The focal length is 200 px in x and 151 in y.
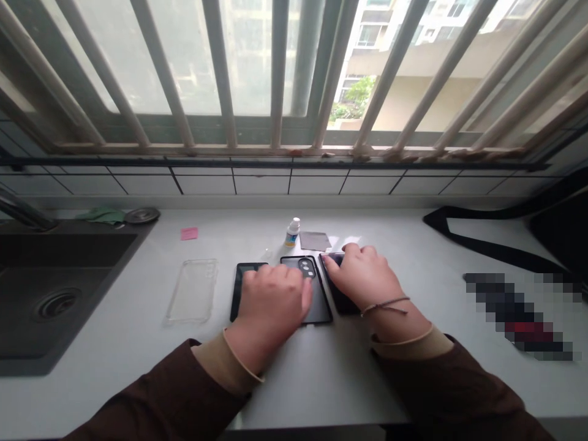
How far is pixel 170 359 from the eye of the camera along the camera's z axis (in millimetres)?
216

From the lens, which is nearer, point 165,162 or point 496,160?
point 165,162

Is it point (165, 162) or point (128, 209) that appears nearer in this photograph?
point (165, 162)

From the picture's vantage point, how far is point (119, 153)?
41.4 centimetres

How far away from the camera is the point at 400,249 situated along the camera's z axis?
51.0cm

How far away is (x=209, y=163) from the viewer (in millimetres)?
455

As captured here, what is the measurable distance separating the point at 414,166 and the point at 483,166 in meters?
0.180

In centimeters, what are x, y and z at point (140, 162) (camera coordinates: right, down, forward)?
(-36.7, -18.6, 43.3)

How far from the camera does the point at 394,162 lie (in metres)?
0.518

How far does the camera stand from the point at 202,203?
1.859 ft

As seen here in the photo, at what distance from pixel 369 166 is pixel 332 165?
9.7cm

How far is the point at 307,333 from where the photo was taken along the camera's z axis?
318 mm

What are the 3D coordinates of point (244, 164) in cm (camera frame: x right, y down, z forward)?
(-12.5, -18.6, 47.7)

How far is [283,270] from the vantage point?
1.025 feet

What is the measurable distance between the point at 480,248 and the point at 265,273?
0.527 meters

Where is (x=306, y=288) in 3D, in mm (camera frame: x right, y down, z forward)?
(18, 147, 322)

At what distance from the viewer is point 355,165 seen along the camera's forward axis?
0.520 meters

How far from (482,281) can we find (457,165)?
37.6cm

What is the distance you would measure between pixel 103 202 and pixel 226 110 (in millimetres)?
492

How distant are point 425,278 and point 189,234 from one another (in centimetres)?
55.6
